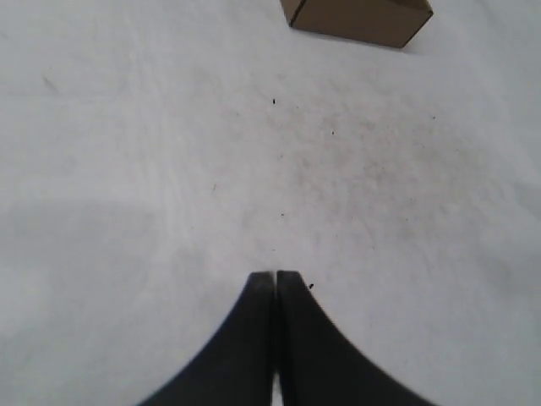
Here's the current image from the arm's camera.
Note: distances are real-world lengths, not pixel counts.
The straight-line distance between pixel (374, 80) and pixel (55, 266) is 32 cm.
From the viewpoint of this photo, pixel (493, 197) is 39 cm away.
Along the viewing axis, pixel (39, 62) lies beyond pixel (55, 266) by 5 cm.
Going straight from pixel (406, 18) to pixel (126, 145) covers 31 cm.
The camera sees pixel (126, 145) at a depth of 26 cm.
